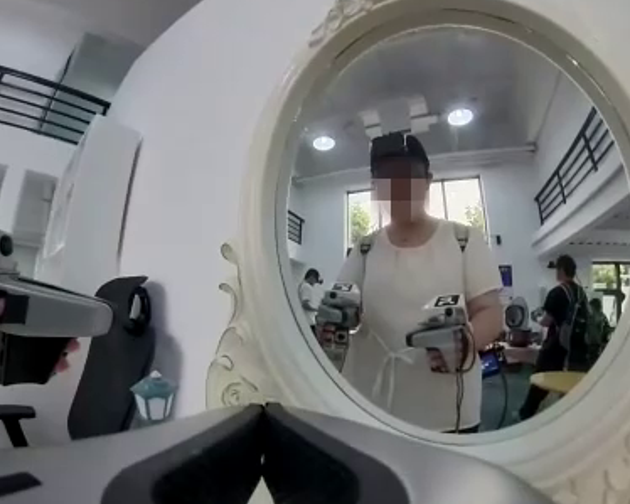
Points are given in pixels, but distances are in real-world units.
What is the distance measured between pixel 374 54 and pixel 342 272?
342mm

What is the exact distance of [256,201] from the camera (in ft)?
1.173

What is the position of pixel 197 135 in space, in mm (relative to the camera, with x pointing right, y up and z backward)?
(-348, 369, -706)

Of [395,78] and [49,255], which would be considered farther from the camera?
[49,255]

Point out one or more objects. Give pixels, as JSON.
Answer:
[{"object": "mirror", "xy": [455, 257]}]

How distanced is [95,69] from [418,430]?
200.35 inches

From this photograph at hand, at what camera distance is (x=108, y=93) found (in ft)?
8.966

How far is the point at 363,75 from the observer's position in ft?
1.194

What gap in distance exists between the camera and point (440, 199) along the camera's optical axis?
0.978ft

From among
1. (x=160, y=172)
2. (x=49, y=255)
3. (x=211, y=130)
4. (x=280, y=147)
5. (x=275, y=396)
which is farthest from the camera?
(x=49, y=255)

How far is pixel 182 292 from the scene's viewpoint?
603 mm

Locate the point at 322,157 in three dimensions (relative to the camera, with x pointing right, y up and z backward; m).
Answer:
(0.013, 0.141, -0.375)

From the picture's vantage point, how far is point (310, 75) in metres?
0.373

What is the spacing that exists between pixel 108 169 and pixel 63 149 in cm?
248.0

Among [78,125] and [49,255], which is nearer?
[49,255]

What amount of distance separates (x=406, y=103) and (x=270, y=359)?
1.272 feet

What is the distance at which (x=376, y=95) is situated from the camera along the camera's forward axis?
35.2cm

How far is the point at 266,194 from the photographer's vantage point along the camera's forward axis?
14.31 inches
